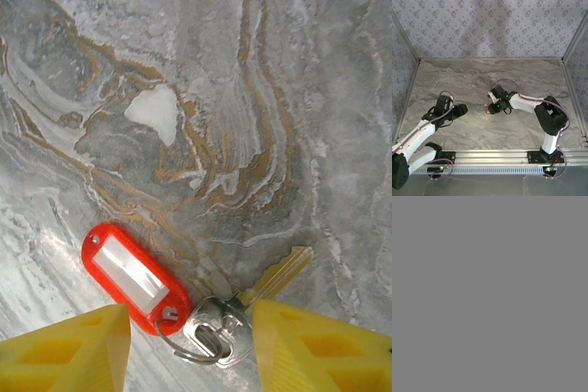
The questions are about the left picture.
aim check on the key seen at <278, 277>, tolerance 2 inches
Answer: Yes.
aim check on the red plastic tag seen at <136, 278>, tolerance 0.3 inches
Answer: No.
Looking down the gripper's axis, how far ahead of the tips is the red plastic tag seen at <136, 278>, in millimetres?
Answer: 24
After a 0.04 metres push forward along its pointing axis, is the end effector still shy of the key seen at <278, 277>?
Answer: No.
